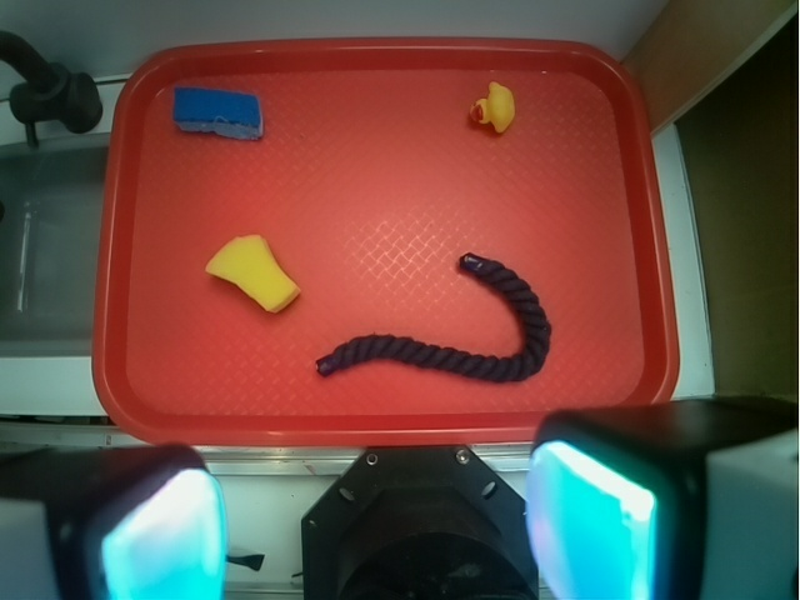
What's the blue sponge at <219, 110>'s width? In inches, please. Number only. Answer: 1.3
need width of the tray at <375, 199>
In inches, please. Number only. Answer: 15.9
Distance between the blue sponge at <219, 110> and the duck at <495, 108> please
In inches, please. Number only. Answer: 7.9
